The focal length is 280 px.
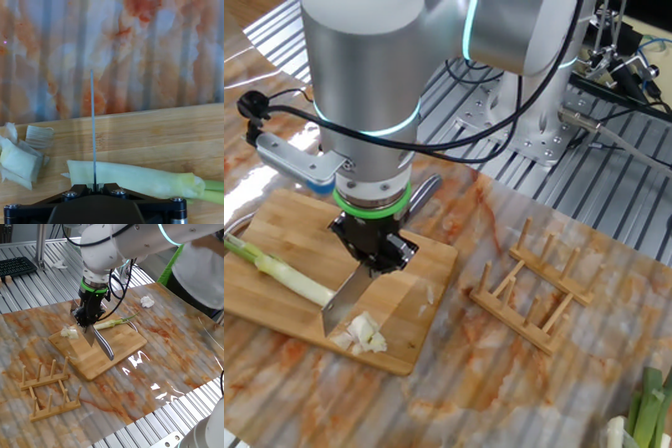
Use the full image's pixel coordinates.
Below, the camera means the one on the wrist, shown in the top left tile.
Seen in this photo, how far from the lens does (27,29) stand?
316 millimetres

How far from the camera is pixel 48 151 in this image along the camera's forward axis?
30.2cm

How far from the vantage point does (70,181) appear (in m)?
0.305

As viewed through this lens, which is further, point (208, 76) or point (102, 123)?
point (208, 76)

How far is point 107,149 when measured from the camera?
1.013 feet

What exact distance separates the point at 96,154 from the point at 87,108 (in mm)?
54

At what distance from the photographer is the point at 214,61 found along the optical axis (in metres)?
0.335

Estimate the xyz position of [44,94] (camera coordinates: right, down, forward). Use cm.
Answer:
(-7.7, -2.0, 31.8)

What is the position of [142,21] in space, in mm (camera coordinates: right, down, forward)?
(35, -104, 327)

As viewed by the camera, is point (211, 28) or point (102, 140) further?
point (211, 28)

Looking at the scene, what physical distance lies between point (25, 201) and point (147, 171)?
13.7 centimetres

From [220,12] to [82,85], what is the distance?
0.181 m

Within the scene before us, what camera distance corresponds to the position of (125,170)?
301 mm

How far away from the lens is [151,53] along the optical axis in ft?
1.078

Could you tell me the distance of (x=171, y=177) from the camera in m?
0.302

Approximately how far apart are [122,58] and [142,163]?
0.122m
